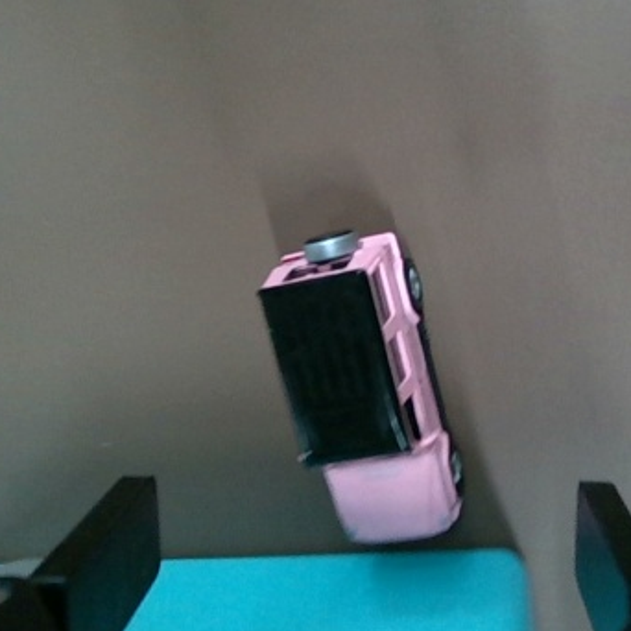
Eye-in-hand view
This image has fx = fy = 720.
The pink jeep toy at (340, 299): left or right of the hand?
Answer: left
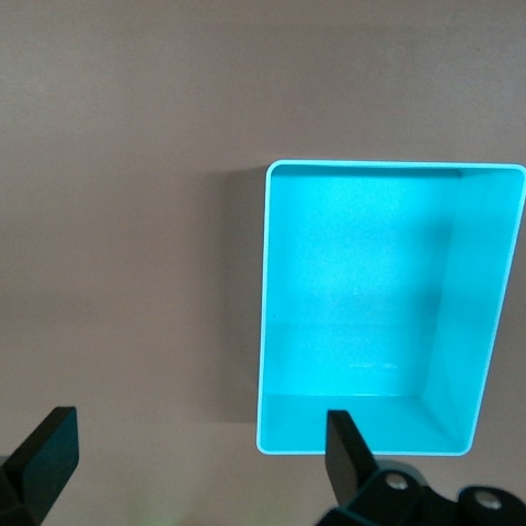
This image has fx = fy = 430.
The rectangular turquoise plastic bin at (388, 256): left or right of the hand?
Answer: right
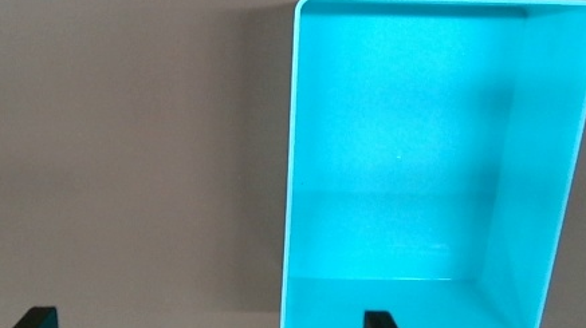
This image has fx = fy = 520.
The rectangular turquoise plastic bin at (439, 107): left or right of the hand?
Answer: right
